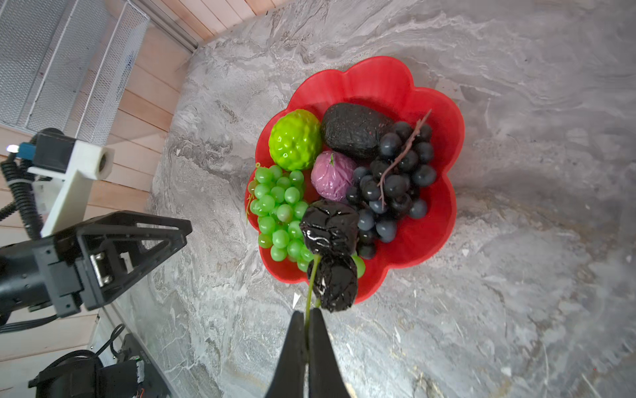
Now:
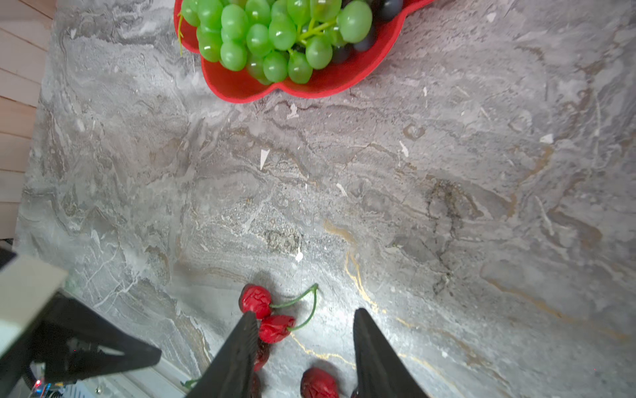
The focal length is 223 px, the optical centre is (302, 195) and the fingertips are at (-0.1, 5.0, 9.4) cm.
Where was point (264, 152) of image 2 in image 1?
[296, 296]
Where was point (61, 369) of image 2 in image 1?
out of view
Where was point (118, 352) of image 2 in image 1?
out of view
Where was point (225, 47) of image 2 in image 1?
[273, 249]
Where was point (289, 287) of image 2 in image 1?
out of view
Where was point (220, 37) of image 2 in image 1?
[271, 240]
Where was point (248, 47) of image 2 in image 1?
[288, 252]
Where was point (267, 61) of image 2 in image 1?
[299, 262]
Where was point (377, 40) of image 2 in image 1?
[376, 256]
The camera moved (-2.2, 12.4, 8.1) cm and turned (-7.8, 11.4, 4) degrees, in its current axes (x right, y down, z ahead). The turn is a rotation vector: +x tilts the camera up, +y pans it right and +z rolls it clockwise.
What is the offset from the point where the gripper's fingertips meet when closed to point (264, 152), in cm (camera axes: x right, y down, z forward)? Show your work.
In image 1: (296, 296)
Lens distortion: small, but non-square pixels can throw off triangulation
Depth by eye ~ 21.8 cm
Right of the camera ~ -3.7 cm
Down from the camera ~ -3.9 cm
Offset = (right, down, depth) - fingertips = (-3.7, -3.9, 21.8) - (-0.1, 5.0, 9.4) = (-3.6, -8.9, 12.4) cm
Is that point where the fingertips would close? no
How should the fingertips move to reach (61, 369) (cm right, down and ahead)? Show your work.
In image 1: out of view, so can't triangulate
Depth by eye ~ 16.1 cm
Right of the camera ~ -17.4 cm
Down from the camera ~ 11.9 cm
Offset = (right, down, depth) - fingertips = (-17.4, 11.9, 16.1) - (-0.1, 5.0, 9.4) = (-17.3, 6.9, 6.7) cm
Is that point where the fingertips would close? no
